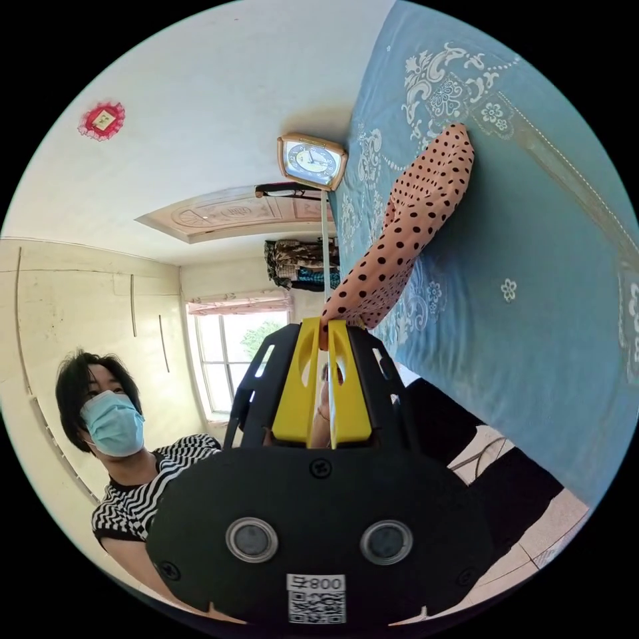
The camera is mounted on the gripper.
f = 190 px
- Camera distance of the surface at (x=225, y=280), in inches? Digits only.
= 143.4
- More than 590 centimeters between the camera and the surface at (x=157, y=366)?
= no
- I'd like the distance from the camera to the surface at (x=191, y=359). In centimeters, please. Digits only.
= 396.3
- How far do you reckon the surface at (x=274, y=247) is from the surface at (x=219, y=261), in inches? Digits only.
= 61.6
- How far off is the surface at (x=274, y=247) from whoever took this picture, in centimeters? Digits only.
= 287.7
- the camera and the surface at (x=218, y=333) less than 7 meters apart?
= yes
